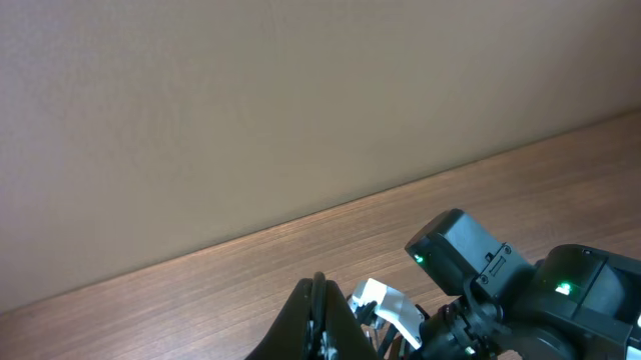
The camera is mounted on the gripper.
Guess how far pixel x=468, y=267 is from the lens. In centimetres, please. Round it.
27cm from the camera.
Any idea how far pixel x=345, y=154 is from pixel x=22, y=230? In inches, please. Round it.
Estimated: 22in.
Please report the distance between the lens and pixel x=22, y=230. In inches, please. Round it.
Estimated at 21in.
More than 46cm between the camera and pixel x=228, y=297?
yes
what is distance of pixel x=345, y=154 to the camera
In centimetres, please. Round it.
61cm or so.
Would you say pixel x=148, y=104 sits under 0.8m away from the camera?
yes
